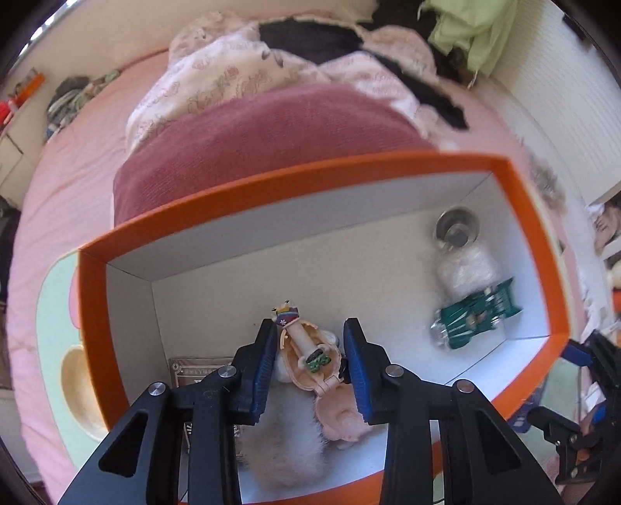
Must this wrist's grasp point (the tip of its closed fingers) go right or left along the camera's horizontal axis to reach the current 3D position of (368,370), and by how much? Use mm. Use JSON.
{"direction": "right", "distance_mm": 21}

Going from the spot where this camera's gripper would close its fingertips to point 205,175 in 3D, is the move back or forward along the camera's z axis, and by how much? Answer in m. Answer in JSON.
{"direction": "forward", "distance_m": 0.033}

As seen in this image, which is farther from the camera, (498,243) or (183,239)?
(498,243)

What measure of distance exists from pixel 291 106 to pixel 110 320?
0.696 ft

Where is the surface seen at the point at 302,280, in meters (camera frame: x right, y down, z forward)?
(-0.004, 0.010, 0.136)

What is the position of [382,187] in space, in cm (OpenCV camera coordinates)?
(3.6, -3.8, 11.3)

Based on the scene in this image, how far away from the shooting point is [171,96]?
0.773 feet

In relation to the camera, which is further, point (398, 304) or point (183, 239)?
point (398, 304)

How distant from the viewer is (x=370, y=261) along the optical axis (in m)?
0.142

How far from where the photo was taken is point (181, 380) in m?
0.113

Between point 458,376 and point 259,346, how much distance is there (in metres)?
0.130

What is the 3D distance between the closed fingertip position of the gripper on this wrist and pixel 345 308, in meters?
0.023

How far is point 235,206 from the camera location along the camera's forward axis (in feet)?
0.307

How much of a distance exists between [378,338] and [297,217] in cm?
8.0

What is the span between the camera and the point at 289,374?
0.334 ft

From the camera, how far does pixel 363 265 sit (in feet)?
0.462

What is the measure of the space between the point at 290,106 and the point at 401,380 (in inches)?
8.66

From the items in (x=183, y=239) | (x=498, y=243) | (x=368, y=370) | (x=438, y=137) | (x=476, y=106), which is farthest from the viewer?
(x=476, y=106)

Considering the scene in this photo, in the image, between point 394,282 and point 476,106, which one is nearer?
point 394,282

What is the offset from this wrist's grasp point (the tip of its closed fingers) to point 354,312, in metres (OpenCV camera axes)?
(0.026, -0.007, 0.002)

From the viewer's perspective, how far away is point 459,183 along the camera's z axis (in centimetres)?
12.3

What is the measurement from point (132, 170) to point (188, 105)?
0.466 ft

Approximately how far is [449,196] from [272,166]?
0.419 feet

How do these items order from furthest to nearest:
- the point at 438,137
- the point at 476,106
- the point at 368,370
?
the point at 476,106
the point at 438,137
the point at 368,370

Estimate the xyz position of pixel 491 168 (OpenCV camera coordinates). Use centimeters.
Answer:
(11.4, -5.9, 10.9)

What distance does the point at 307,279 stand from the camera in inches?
5.37

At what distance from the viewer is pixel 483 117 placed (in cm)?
50.6
